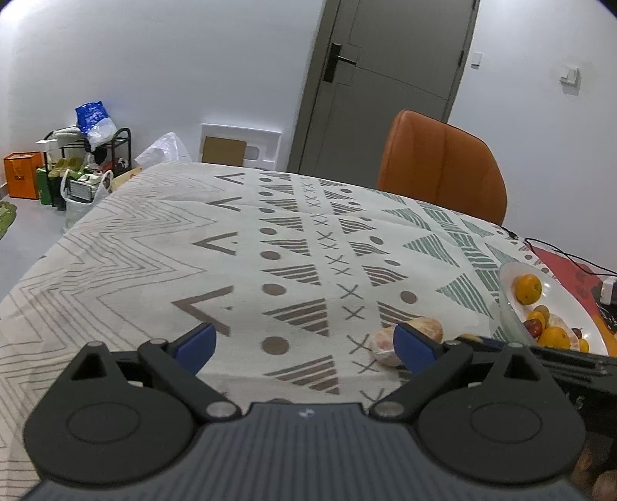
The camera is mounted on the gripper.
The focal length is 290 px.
### is the spot at (205, 70) further away than 0.7 m from cam
yes

### In the actual world, the spot at (265, 53) is how far from the spot at (236, 269)?
1.470 m

### Estimate, in the real 3D scene, the distance from the spot at (360, 166) to the spot at (117, 196).
1.506 m

### Quick check: how far is the spot at (205, 70) from the spot at (387, 412)?
1.665 m

### The spot at (236, 269) or the spot at (98, 186), which one's closer?
the spot at (236, 269)

### What's the depth to the spot at (360, 166)?
1.612 m

